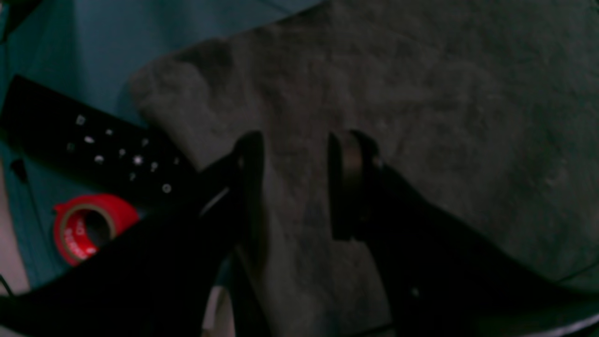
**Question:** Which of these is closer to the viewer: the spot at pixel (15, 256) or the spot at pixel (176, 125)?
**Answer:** the spot at pixel (176, 125)

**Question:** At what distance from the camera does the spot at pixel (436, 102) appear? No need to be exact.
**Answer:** 152 millimetres

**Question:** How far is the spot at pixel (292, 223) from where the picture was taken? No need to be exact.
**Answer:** 163 millimetres

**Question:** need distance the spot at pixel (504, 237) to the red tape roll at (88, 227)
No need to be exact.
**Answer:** 268 millimetres

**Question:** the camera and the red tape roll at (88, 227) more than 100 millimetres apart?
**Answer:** yep

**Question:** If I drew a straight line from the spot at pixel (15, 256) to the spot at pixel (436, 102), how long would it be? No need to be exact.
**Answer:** 316 millimetres

